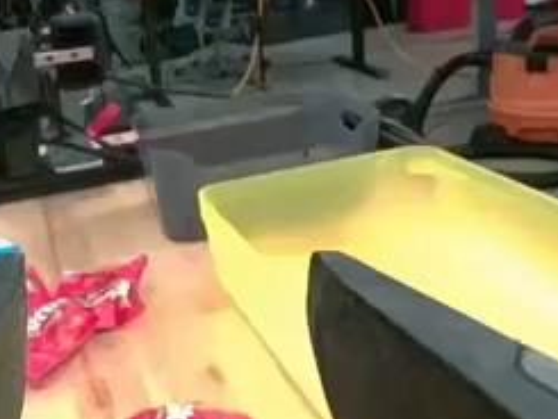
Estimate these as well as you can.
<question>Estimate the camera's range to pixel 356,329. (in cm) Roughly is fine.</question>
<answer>10 cm.</answer>
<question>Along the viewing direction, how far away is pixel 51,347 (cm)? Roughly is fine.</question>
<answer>44 cm.</answer>
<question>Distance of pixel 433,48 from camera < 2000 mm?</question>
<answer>Nope.</answer>
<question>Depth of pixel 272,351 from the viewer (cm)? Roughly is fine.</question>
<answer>46 cm.</answer>
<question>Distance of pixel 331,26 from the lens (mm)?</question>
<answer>4418 mm.</answer>
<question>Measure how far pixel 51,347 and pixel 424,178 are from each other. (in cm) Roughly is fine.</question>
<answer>31 cm.</answer>
